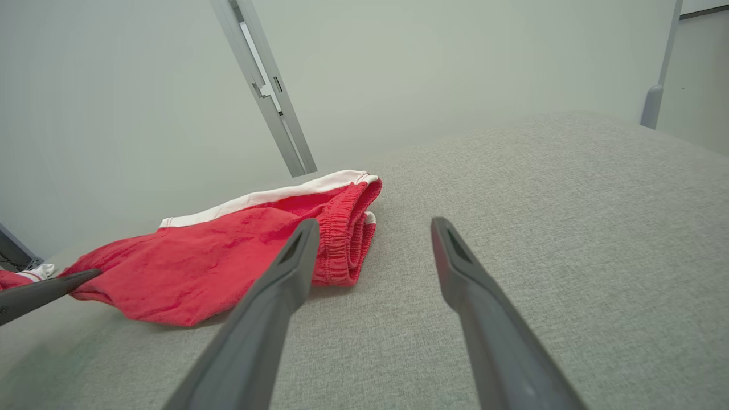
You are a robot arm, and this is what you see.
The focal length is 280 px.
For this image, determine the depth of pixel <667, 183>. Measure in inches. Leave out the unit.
9.6

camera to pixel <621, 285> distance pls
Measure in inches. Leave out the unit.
7.1

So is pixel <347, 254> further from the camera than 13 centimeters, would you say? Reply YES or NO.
YES

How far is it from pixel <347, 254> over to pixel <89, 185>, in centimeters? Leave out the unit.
96.1

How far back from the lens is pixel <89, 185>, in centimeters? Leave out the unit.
77.7

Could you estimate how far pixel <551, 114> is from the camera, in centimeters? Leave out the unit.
43.6

